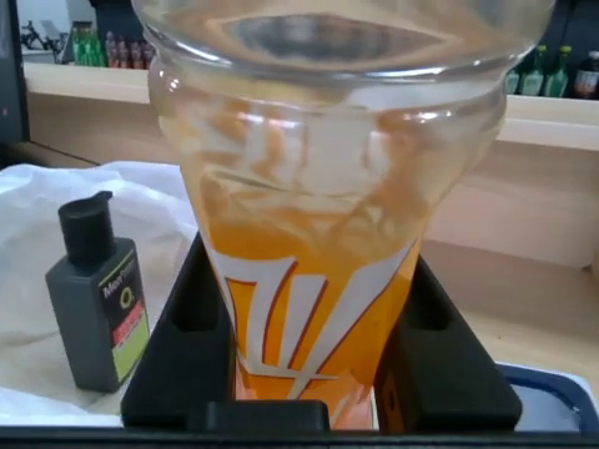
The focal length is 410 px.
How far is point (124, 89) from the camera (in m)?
0.471
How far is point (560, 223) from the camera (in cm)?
43.6
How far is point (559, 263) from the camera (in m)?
0.451
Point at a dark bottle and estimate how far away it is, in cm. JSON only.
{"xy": [92, 280], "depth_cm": 25.3}
